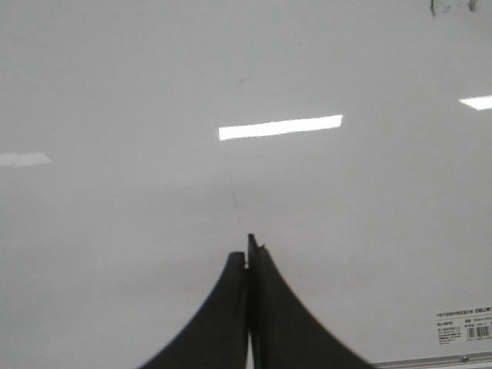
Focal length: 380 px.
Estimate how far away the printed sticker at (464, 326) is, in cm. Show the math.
True size ≈ 2.4 cm
Opposite edges: (463, 310), (466, 340)
Size in the image = √((466 - 463)² + (340 - 310)²) = 30 px
Depth = focal length × true size / size in the image = 380 × 2.4 / 30 = 30.4 cm
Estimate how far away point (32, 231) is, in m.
0.327
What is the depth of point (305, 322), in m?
0.075
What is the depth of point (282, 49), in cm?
30.5
